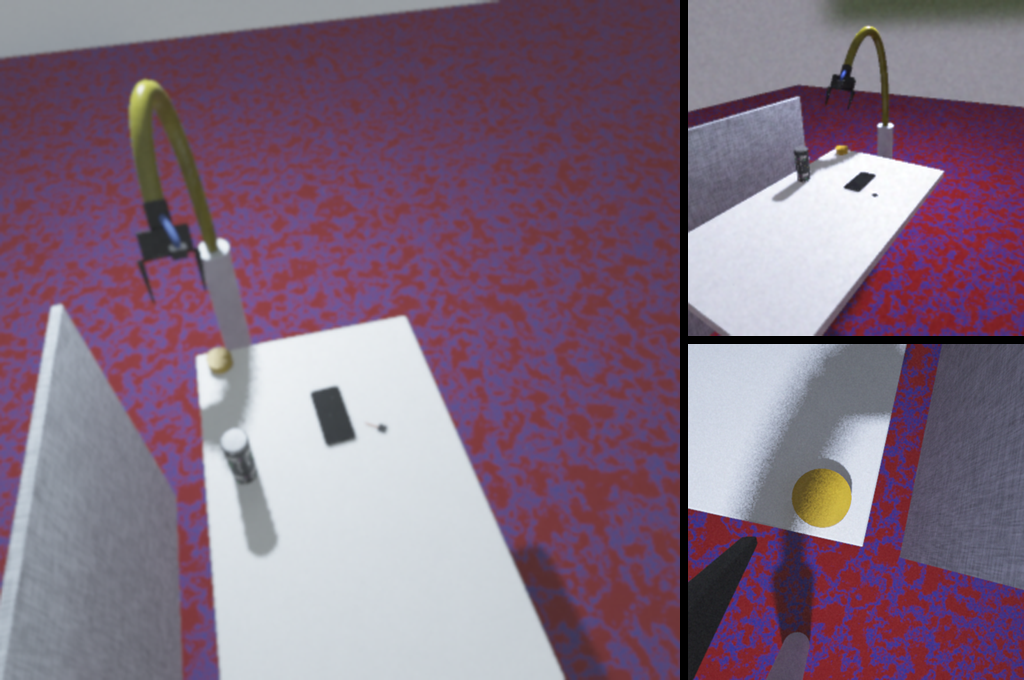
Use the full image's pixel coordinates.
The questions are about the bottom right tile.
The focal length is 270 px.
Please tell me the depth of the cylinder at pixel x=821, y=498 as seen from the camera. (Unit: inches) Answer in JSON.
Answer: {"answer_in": 10.9}
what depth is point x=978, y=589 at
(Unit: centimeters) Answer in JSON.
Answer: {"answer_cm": 101.1}
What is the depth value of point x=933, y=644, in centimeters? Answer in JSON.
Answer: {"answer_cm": 97.5}
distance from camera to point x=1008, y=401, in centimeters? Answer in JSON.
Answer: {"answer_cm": 48.9}
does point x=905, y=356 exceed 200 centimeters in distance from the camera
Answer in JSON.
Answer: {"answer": false}
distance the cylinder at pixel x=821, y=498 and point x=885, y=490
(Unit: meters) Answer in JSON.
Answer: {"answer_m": 0.759}
